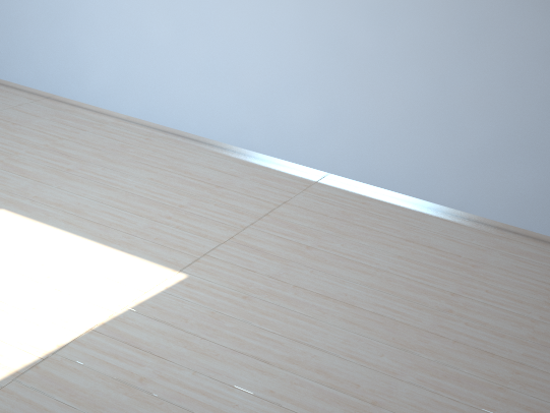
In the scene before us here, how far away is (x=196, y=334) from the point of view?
4.02m

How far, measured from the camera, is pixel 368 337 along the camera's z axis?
4212 millimetres

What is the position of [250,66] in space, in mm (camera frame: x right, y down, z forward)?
(-168, -965, 6189)

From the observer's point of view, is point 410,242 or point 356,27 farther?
point 356,27

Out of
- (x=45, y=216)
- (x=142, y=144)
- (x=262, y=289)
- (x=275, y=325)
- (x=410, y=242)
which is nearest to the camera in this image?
(x=275, y=325)

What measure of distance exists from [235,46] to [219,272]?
2.14 meters

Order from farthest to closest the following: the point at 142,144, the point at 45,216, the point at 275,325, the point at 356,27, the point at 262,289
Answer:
the point at 142,144, the point at 356,27, the point at 45,216, the point at 262,289, the point at 275,325

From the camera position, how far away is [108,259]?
457 centimetres

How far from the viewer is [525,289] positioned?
4.95 meters

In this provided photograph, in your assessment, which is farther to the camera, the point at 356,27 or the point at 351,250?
the point at 356,27

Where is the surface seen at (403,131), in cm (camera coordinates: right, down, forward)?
(83, -48, 584)

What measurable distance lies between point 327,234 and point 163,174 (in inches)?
48.1

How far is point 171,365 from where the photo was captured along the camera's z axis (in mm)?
3751

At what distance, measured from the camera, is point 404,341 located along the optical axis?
4.22 meters

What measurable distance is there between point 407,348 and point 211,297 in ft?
3.12

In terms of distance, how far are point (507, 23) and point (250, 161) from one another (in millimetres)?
1966

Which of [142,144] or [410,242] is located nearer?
[410,242]

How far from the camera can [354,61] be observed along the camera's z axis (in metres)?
5.85

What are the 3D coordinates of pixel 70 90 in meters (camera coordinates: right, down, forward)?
(-1.58, -0.90, 6.92)

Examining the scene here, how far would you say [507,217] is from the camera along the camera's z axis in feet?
18.7

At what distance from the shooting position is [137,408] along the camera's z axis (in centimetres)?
345

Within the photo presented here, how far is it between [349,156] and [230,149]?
2.98ft

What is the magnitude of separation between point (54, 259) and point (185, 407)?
1342 millimetres
